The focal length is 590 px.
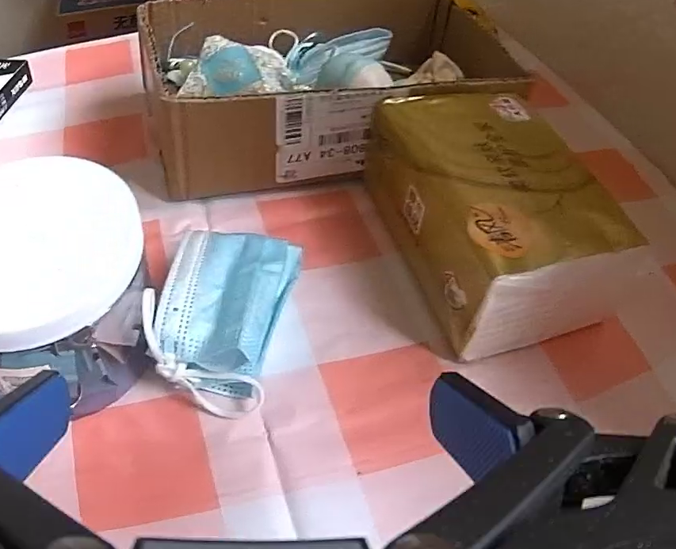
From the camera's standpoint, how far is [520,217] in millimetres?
252

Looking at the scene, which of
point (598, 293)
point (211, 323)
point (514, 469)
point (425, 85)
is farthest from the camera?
point (425, 85)

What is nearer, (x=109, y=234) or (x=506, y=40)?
(x=109, y=234)

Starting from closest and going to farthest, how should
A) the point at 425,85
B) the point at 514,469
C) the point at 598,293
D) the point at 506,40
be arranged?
the point at 514,469, the point at 598,293, the point at 425,85, the point at 506,40

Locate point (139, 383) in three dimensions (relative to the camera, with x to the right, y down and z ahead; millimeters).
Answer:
(-85, 49, 245)

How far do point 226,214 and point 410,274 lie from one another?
0.11 metres

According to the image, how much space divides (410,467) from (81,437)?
13.7 centimetres

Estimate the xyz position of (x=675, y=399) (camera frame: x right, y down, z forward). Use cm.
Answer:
(17.5, 6.5, 26.4)

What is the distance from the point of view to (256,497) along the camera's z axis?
0.712 feet

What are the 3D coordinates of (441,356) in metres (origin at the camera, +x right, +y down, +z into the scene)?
(0.049, 0.038, 0.273)

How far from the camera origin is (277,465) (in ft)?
0.75

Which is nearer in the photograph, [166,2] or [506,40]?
[166,2]

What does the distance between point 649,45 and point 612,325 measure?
237mm

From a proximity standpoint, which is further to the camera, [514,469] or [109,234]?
[109,234]

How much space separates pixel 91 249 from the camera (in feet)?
0.67

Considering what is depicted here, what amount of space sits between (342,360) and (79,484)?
12.6cm

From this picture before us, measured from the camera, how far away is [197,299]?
243mm

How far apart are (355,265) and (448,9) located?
0.754ft

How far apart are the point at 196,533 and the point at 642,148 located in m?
0.41

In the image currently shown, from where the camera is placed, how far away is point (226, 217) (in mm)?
320

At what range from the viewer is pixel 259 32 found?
390 mm

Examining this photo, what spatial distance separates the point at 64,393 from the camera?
12.6cm

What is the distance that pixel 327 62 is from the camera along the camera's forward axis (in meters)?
0.34
